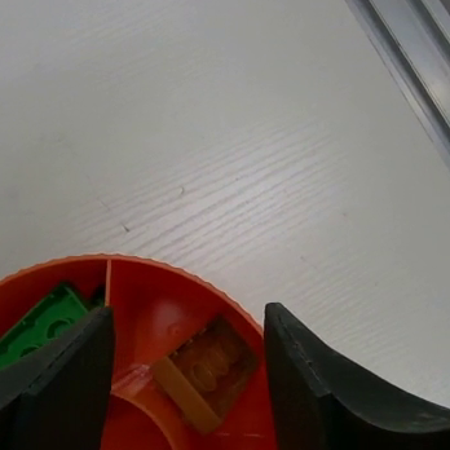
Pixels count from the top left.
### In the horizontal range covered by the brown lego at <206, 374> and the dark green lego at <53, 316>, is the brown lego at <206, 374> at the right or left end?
right

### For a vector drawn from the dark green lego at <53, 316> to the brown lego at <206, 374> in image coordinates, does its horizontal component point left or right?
right

